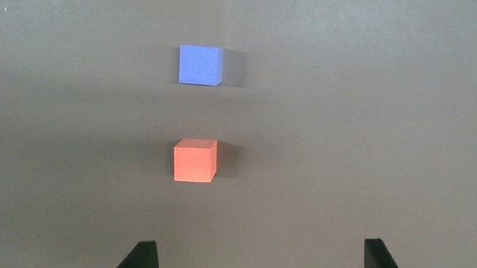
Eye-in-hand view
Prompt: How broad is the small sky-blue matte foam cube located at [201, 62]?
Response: My estimate is 6.7 cm.

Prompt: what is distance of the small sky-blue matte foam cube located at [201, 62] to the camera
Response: 55.0 cm or so.

